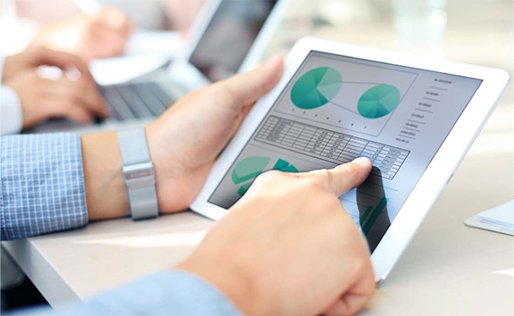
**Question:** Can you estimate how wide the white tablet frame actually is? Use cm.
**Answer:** about 16.6cm

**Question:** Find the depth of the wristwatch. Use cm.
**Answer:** about 76.3cm

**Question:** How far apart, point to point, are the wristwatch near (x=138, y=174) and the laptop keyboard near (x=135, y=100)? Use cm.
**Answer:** about 41.5cm

